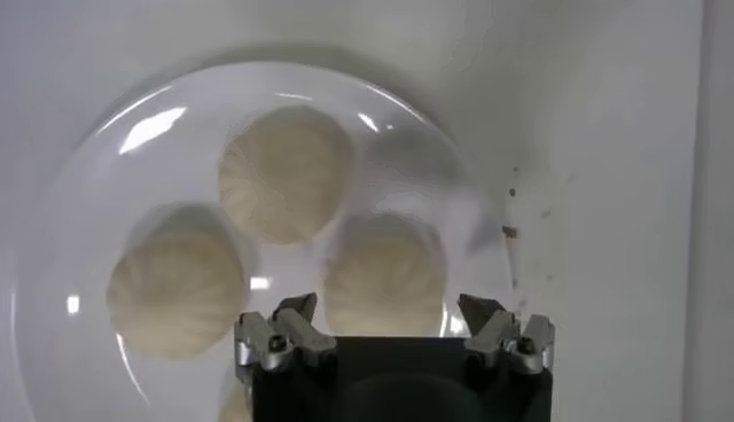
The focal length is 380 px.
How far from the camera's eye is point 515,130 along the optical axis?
275 mm

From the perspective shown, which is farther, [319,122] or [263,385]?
[319,122]

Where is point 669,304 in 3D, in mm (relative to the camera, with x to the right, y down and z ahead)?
(232, 71, 290)

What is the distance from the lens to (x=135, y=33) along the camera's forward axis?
0.250 m

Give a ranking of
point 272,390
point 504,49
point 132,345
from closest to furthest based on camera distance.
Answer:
point 272,390 < point 132,345 < point 504,49

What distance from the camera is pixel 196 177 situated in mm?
246

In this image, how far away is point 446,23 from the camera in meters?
0.268

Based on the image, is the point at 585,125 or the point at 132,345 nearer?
the point at 132,345

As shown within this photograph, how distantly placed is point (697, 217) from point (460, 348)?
0.257 meters

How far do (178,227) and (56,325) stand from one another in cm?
9.3

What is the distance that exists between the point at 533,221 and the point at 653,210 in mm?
97

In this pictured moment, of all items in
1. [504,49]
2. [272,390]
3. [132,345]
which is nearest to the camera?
[272,390]

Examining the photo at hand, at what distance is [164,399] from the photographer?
0.825 ft

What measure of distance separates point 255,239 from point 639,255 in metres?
0.287

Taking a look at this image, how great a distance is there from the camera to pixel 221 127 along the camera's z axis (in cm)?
24.0

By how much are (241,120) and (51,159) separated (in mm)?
132

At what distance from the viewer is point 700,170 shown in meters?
0.286

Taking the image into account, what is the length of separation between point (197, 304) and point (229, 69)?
14.8cm

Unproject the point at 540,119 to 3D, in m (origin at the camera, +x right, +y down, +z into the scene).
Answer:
(0.125, -0.068, 0.276)

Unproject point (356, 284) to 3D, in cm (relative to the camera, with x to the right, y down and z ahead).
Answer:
(-1.0, 5.0, 25.8)

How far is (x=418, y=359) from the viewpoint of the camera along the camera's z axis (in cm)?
14.8

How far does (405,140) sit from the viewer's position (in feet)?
0.815
